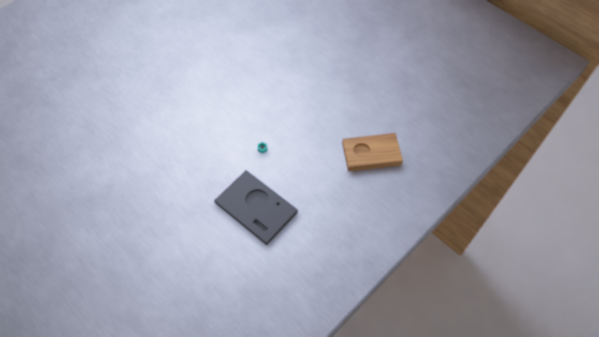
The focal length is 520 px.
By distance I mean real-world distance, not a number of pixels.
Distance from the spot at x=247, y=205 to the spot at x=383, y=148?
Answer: roughly 18.7 centimetres
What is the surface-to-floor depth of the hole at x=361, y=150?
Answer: roughly 0.6 centimetres
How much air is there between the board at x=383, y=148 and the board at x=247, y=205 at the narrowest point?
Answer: roughly 8.5 centimetres
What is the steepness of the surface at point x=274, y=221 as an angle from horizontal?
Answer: roughly 0°
